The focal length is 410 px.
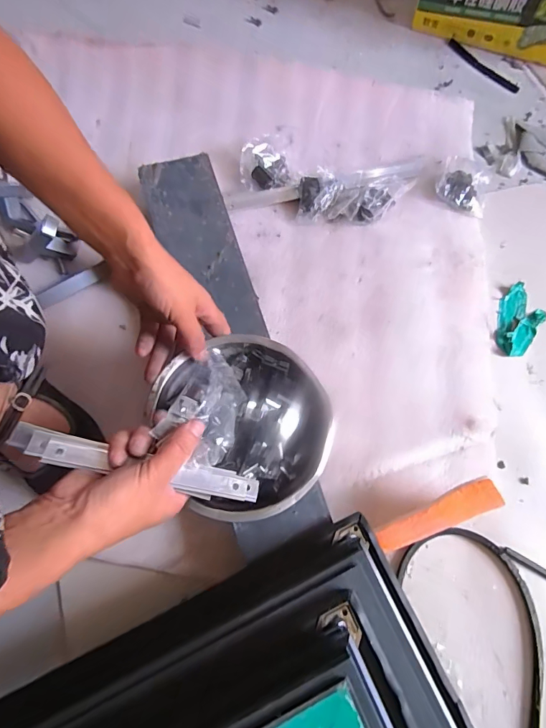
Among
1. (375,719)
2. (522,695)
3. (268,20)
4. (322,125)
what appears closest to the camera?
(375,719)

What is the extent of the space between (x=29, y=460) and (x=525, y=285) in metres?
0.693

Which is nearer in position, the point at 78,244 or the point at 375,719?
the point at 375,719

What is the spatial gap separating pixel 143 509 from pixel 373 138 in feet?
2.223

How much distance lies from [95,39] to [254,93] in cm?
28.4

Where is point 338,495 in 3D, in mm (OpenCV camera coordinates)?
(80, 161, 493)

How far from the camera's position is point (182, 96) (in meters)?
0.690

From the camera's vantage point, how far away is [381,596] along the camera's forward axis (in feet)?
1.153

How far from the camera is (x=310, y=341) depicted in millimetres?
551

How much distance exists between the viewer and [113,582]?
473mm

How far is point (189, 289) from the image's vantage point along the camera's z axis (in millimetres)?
396

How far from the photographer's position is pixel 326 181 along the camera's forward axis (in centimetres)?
62.4

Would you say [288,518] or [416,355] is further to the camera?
[416,355]

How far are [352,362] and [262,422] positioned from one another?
0.602ft

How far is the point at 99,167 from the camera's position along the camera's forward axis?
0.350 meters

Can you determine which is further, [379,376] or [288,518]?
[379,376]

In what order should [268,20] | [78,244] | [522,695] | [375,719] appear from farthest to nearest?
1. [268,20]
2. [78,244]
3. [522,695]
4. [375,719]

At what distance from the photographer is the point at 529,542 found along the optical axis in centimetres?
47.7

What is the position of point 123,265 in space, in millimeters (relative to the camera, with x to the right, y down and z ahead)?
(-133, -88, 373)

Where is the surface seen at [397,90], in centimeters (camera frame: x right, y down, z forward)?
(21.2, -46.1, 69.5)

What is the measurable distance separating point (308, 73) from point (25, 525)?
765mm

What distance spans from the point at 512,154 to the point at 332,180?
0.324 m

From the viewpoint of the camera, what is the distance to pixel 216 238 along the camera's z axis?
544mm
